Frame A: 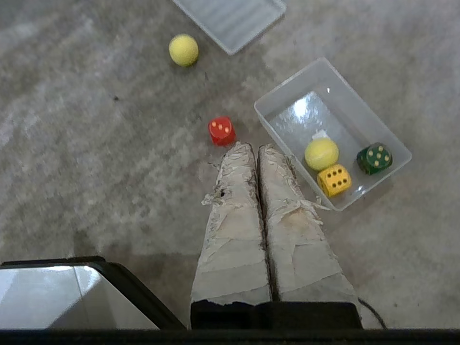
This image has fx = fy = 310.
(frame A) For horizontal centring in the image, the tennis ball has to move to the left.
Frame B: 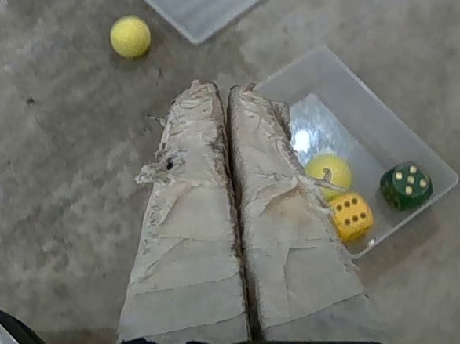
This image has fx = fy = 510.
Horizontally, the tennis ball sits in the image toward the left.
